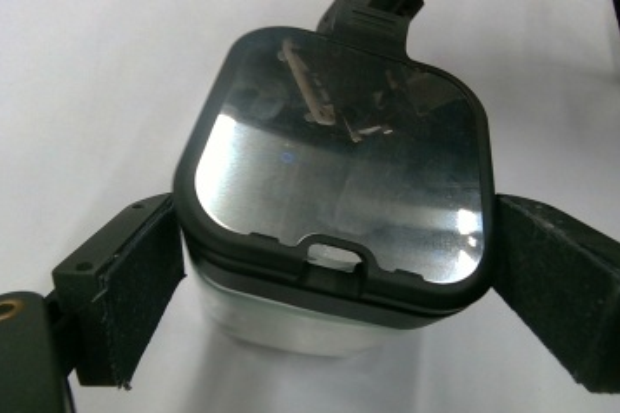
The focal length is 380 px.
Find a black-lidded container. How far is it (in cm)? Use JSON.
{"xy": [334, 193], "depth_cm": 7.7}
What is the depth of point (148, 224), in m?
0.08
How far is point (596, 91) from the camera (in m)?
0.25
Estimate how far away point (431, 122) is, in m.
0.09
